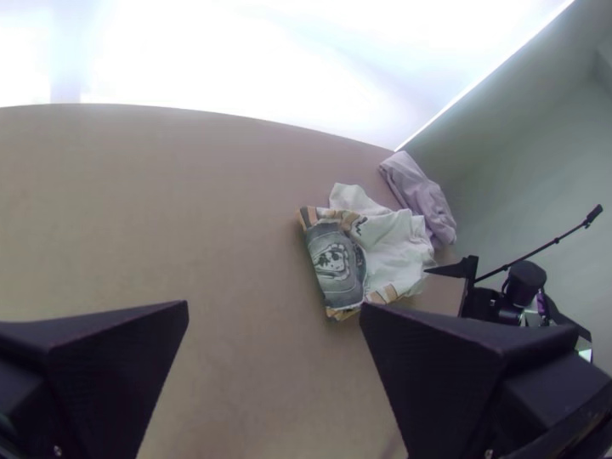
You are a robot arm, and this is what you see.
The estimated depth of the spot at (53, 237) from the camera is 10.4 inches.
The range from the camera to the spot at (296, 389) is 14.6 inches.
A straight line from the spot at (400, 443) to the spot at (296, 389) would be 10.6 inches long.
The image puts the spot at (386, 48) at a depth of 29.7 inches.
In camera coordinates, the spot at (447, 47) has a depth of 30.6 inches.
